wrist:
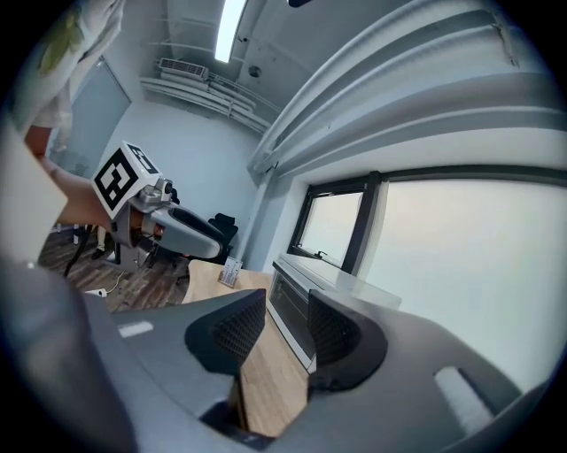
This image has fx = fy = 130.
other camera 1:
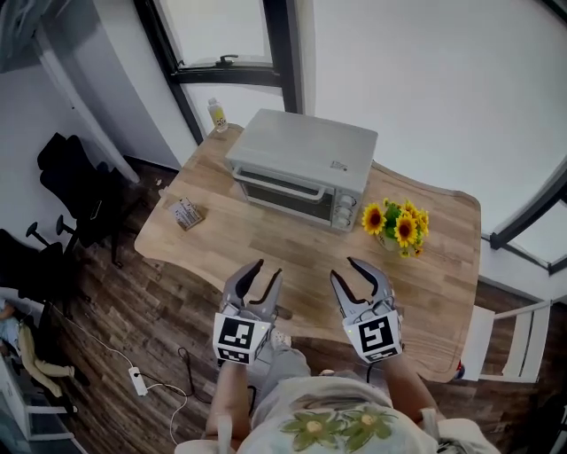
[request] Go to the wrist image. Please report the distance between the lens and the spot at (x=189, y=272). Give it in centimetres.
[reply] 61 centimetres.
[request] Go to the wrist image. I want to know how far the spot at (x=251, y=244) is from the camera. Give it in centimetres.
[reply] 235 centimetres.
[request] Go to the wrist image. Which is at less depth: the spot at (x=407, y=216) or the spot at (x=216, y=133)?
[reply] The spot at (x=407, y=216).
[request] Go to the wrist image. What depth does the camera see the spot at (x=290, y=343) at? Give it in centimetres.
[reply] 35 centimetres.
